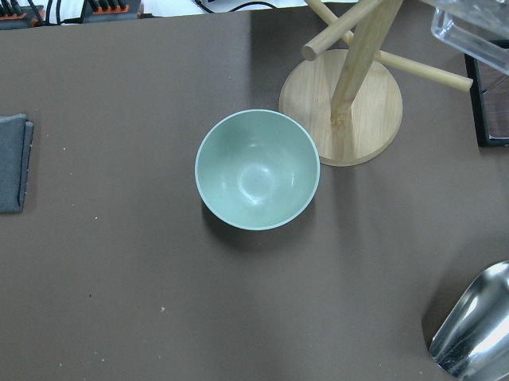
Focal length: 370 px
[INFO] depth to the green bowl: 44.1 cm
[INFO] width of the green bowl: 13.3 cm
